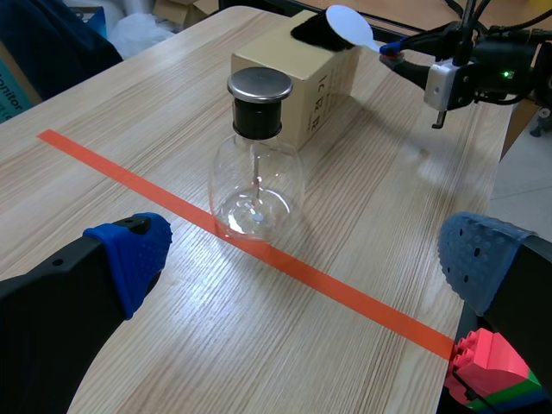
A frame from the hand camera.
[INFO] distant one of the surface at (415, 67), the surface at (103, 265): the surface at (415, 67)
[INFO] farther from camera (the surface at (273, 182) vs the surface at (61, 339)): the surface at (273, 182)
[INFO] closest to lens, the surface at (104, 400) or the surface at (439, 116): the surface at (104, 400)
[INFO] viewer distance to the surface at (130, 112): 47 centimetres
[INFO] Euclidean the surface at (439, 116)–the surface at (415, 67): 7 centimetres
